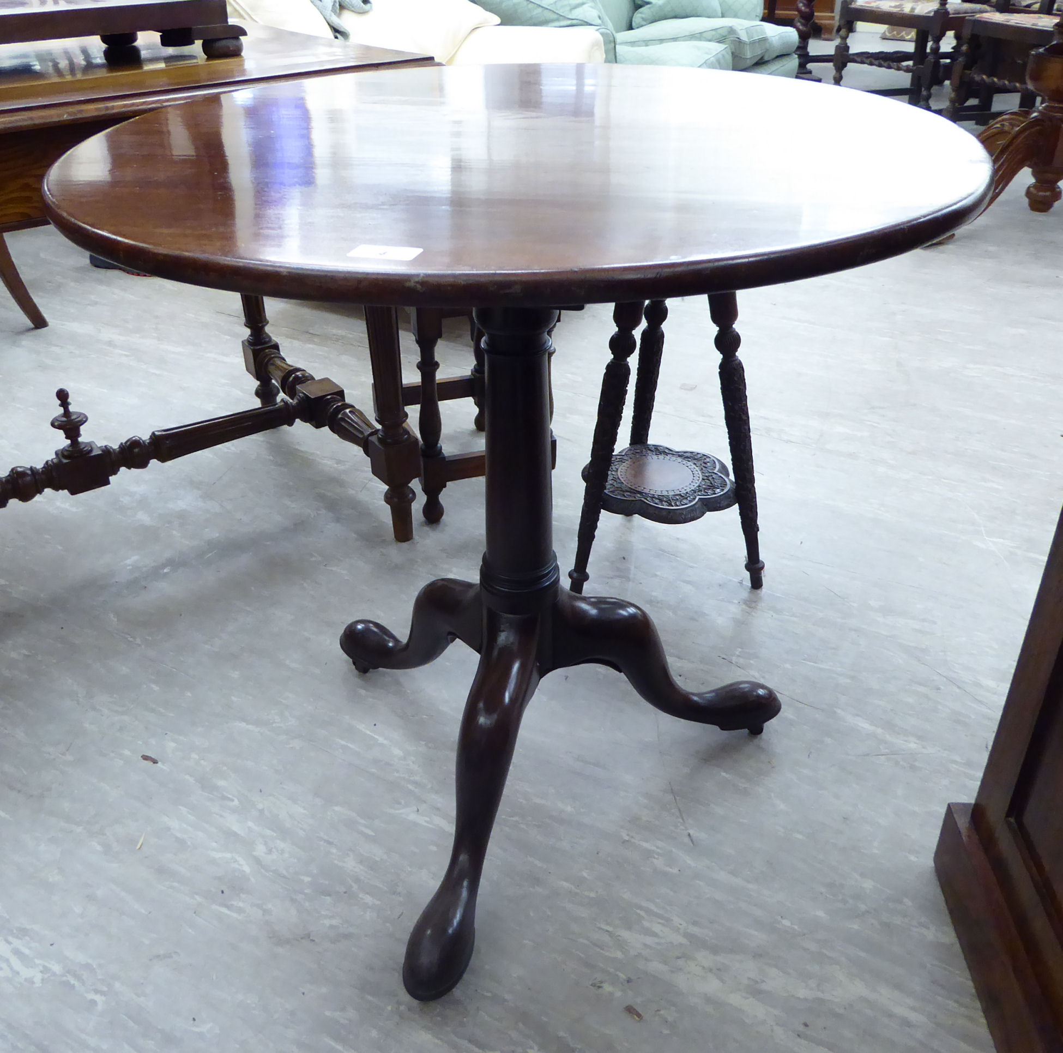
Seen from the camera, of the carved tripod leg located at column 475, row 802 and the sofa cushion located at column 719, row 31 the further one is the sofa cushion.
